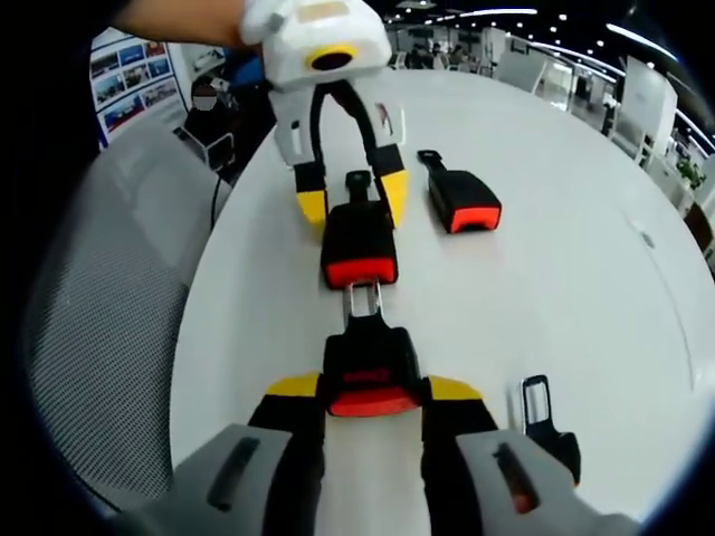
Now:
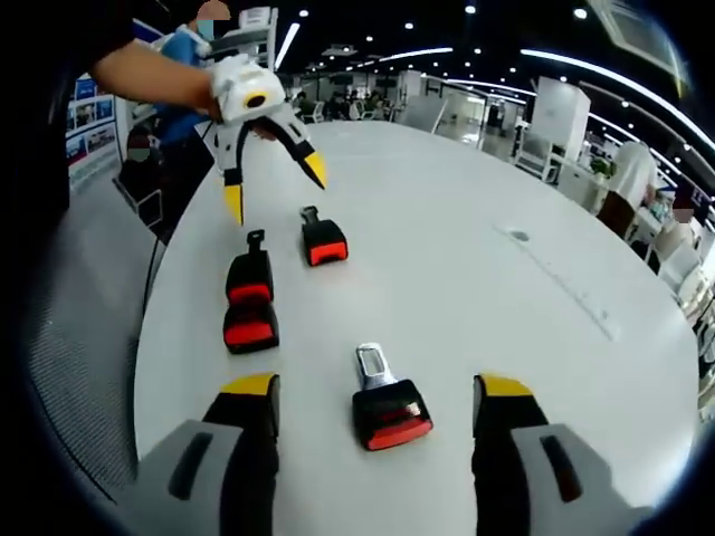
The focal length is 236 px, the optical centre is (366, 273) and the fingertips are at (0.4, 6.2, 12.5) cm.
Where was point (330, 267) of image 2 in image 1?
[472, 237]
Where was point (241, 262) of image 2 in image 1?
[345, 222]
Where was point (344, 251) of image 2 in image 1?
[495, 220]
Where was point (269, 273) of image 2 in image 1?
[392, 238]
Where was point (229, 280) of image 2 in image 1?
[327, 247]
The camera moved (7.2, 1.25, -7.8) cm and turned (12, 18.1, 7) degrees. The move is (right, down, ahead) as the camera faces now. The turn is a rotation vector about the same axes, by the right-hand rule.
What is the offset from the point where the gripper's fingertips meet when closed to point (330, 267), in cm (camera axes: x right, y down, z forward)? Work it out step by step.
In image 1: (472, 237)
Lens distortion: too large to triangulate
Depth ≈ 28.4 cm
Right of the camera = (x − centre x) × depth ÷ focal length = (330 − 366) × 28.4 ÷ 236 = -4.3 cm
Down from the camera = (y − centre y) × depth ÷ focal length = (267 − 273) × 28.4 ÷ 236 = -0.7 cm
Offset = (right, down, depth) − fingertips = (-4.3, -0.7, 28.4) − (0.4, 6.2, 12.5) = (-4.7, -6.9, 15.9) cm
Between the fingers? no
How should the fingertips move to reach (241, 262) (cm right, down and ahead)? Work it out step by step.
In image 1: (345, 222)
Lens distortion: too large to triangulate
Depth ≈ 24.1 cm
Right of the camera ≈ -14.1 cm
Down from the camera ≈ -1.2 cm
Offset = (right, down, depth) − fingertips = (-14.1, -1.2, 24.1) − (0.4, 6.2, 12.5) = (-14.5, -7.4, 11.6) cm
Between the fingers? no
